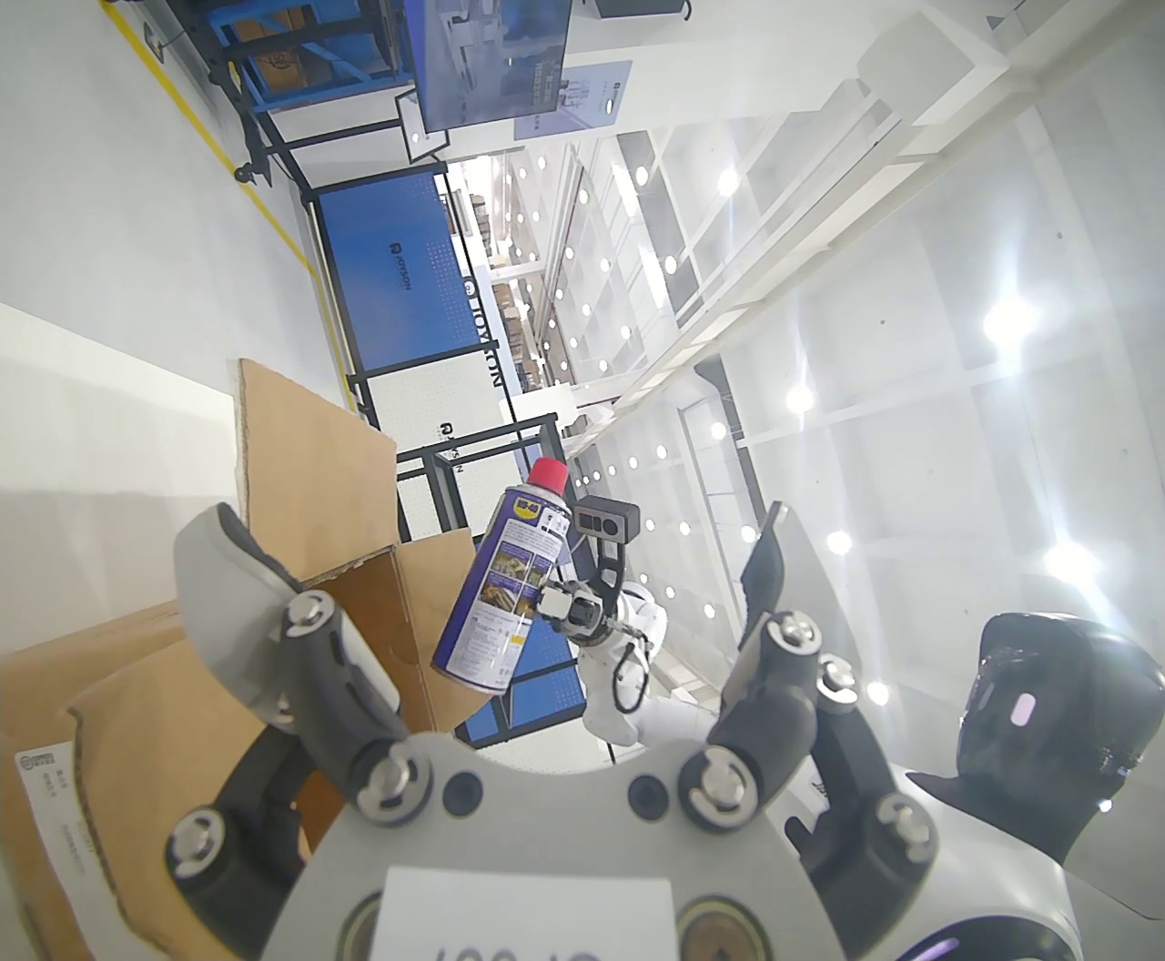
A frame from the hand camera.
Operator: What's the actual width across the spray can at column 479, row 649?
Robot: 5.8 centimetres.
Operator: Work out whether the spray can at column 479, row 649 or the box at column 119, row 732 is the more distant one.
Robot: The spray can.
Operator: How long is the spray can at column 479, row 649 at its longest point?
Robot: 19.4 centimetres.
